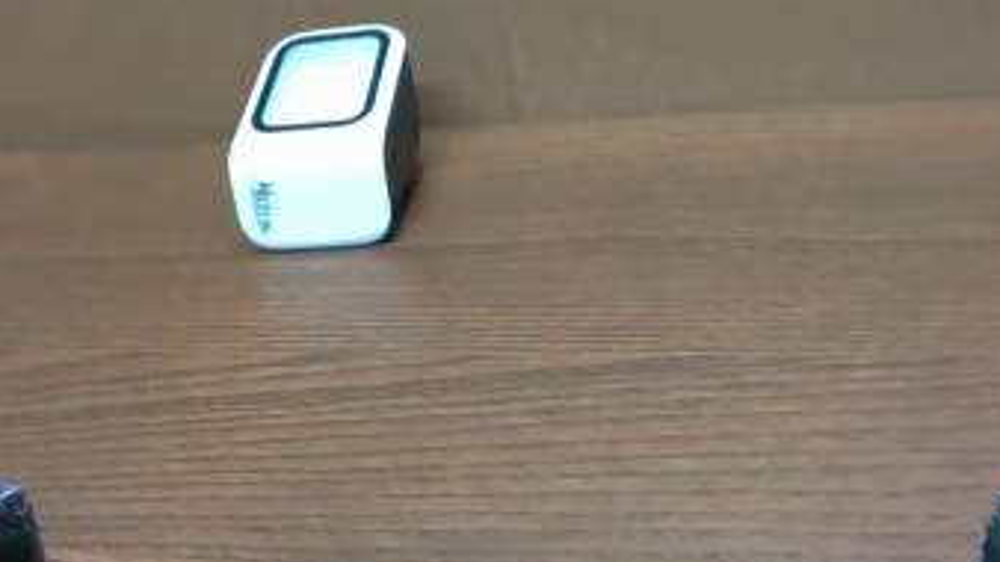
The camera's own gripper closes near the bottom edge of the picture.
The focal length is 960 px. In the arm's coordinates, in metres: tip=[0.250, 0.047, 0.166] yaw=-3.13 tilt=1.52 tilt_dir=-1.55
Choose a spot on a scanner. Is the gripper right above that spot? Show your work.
Scanner: at (329, 140)
Spot straight below the gripper: below the image
Error right in the image ≈ -0.117 m
Error up in the image ≈ 0.401 m
Image right, in the arm's axes = (cos(yaw), sin(yaw)) = (cos(-3.13), sin(-3.13)) = (-1.000, -0.012)
Image up, in the arm's axes = (-sin(yaw), cos(yaw)) = (0.012, -1.000)
Move = error right × image right + error up × image up = -0.117 × (-1.000, -0.012) + 0.401 × (0.012, -1.000) = (0.122, -0.400) m
Target = tip + move = (0.250, 0.047) + (0.122, -0.400) = (0.372, -0.353) m
Length of the move = √(0.122² + (-0.400)²) = 0.418 m
Lined up (within 0.02 m)? 0.418 ≥ 0.02, so no
